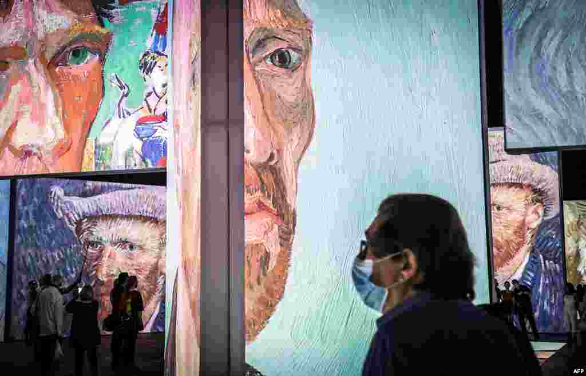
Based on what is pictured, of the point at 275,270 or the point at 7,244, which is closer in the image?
the point at 275,270

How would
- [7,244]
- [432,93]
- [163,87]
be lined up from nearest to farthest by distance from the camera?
[432,93]
[163,87]
[7,244]

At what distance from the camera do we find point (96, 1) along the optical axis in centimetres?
789

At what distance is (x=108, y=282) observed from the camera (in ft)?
46.0

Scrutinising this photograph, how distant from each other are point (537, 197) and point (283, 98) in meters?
12.1

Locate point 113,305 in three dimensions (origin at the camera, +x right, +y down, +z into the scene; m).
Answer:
(-2.25, 1.47, 8.66)

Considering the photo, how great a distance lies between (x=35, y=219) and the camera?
13695 millimetres

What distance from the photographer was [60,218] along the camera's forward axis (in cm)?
1400

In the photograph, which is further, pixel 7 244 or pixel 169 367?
pixel 7 244

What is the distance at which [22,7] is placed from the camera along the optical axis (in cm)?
755

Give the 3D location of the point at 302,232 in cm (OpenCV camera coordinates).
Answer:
(5, 23, 358)

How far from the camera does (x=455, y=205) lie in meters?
3.49

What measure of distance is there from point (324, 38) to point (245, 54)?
430 millimetres

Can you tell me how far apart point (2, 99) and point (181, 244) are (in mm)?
4003

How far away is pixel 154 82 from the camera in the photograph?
798 centimetres

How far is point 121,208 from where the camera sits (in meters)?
14.4

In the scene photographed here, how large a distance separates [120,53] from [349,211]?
508 centimetres

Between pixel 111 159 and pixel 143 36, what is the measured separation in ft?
4.85

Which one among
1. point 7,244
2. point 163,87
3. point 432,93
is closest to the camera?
point 432,93

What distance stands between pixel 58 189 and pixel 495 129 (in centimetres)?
894

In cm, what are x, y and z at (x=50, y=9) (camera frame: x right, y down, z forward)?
(-262, -193, 747)

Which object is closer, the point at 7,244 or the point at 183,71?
the point at 183,71

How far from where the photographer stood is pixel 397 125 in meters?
3.57
